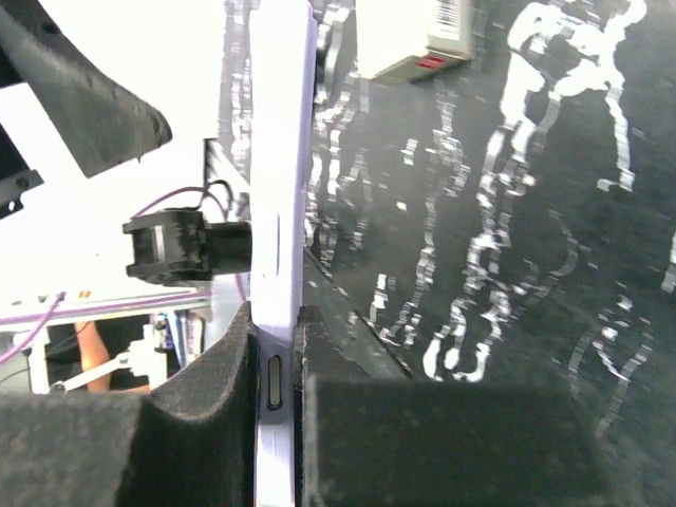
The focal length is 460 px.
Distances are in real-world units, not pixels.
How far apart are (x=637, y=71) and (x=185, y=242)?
40.8cm

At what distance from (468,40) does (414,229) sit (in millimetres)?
109

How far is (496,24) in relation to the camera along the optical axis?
0.22m

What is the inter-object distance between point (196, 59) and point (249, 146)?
0.775ft

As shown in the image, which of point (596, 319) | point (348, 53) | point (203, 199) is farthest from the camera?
point (203, 199)

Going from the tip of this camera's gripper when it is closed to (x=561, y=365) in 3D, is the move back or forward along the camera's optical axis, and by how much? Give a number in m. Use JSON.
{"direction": "forward", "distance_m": 0.057}

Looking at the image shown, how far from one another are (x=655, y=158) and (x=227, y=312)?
66.9 cm

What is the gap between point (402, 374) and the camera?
31.9 centimetres

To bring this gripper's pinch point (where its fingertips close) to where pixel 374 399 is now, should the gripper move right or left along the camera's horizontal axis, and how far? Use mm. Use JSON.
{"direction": "right", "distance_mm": 21}

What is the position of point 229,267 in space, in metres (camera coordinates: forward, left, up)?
(0.524, 0.126, -0.016)

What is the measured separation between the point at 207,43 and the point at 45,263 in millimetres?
427

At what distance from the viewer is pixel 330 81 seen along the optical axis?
1.234 feet

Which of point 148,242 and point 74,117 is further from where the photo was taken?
point 148,242

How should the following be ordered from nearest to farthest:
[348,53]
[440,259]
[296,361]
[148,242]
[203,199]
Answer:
[296,361] < [440,259] < [348,53] < [148,242] < [203,199]

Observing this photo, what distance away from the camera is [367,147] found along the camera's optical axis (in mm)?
334

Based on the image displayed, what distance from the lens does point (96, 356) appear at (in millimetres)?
1346

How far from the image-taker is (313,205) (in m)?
0.42

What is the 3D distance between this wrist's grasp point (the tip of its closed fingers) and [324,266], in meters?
0.26

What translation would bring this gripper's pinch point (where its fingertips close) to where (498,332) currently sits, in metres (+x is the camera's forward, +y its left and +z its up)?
(0.088, -0.099, -0.021)

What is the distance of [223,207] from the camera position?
71.8cm

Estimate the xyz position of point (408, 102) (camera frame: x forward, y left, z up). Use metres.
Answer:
(0.287, -0.043, 0.093)

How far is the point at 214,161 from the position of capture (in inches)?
29.90

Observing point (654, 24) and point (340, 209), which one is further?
point (340, 209)

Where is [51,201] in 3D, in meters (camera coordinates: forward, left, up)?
(0.687, 0.452, 0.083)

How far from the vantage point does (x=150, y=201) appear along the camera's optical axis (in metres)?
0.77

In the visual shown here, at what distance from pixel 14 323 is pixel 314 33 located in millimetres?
801

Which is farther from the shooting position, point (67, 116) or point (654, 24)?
point (67, 116)
